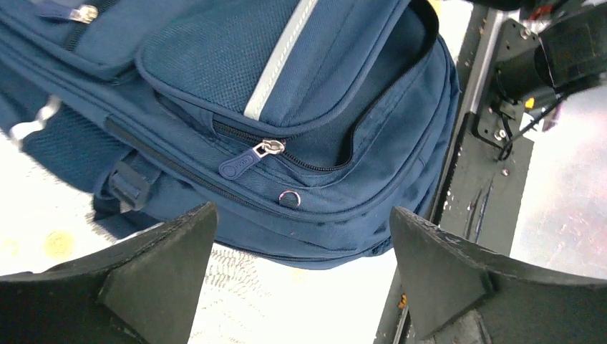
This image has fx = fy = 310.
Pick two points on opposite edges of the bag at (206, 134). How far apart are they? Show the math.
Actual span ≈ 34.7 cm
Opposite edges: (9, 134), (450, 134)
Apparent span = 450 - 9 = 441 px
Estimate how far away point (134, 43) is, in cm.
20.3
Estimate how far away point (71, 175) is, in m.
0.207
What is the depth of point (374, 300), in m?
0.364
